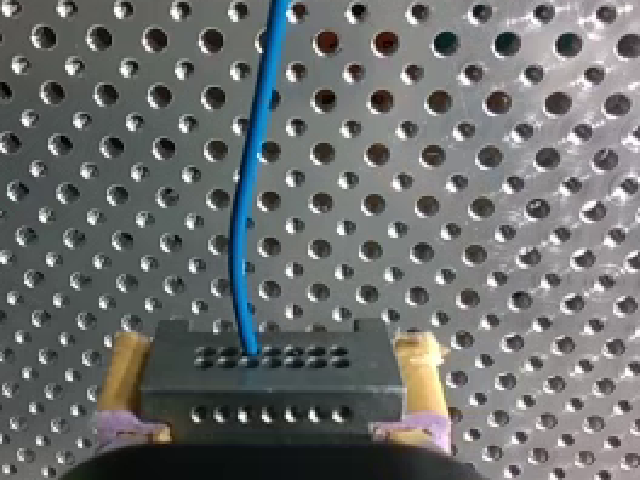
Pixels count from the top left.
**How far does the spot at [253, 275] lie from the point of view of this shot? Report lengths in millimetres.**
about 297 mm

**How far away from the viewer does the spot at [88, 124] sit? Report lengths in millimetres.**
about 272 mm

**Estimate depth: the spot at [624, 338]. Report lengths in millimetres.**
about 306 mm

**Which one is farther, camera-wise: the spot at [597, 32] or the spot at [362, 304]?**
the spot at [362, 304]

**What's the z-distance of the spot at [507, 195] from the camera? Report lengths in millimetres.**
about 278 mm

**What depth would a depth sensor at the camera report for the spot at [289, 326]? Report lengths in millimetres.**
about 309 mm

